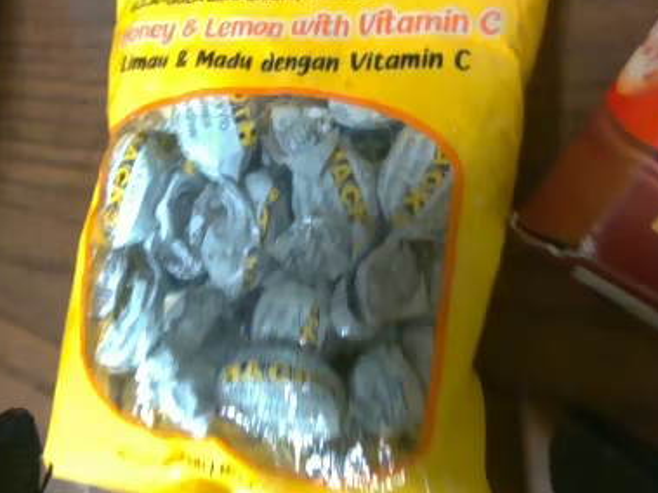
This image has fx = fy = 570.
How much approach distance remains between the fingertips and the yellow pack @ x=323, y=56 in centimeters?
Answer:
4.5 cm
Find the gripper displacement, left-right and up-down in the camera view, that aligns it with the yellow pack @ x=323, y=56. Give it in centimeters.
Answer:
0.7 cm right, 5.9 cm up
